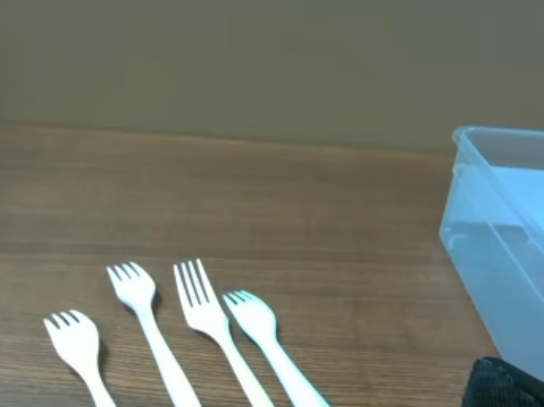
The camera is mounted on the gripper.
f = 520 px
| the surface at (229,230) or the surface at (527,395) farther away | The surface at (229,230). |
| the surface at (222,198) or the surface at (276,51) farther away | The surface at (276,51). |
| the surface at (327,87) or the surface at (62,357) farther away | The surface at (327,87). |
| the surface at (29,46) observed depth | 56.5 cm. |
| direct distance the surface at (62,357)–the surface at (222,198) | 23.2 cm. |
